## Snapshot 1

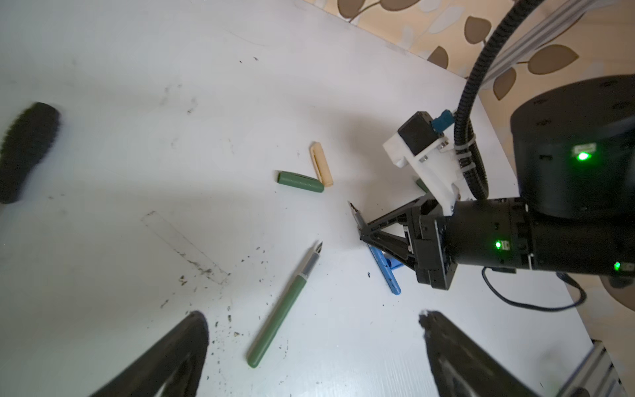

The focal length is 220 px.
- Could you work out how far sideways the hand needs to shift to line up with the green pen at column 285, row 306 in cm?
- 2.8 centimeters left
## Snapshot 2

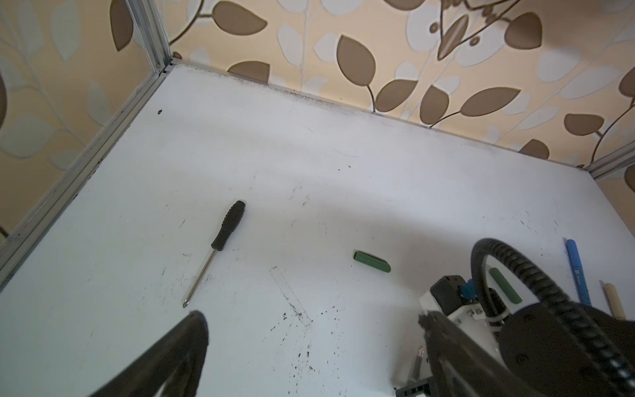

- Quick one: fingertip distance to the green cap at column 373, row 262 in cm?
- approx. 26.4 centimeters
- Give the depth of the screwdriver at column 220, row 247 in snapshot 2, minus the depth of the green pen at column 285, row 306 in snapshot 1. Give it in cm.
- 9.4 centimeters
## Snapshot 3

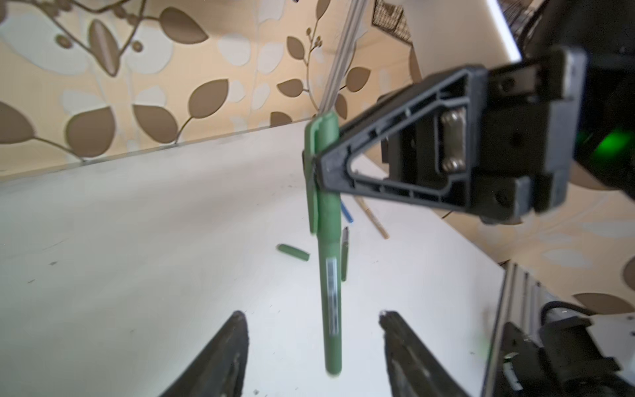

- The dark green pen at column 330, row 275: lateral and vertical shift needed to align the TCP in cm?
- 0.8 centimeters right and 0.4 centimeters up
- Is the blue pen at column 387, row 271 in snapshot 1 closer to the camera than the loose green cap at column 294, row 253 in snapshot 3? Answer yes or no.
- yes
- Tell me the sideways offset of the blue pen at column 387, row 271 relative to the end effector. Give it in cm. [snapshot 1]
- 9.1 centimeters right
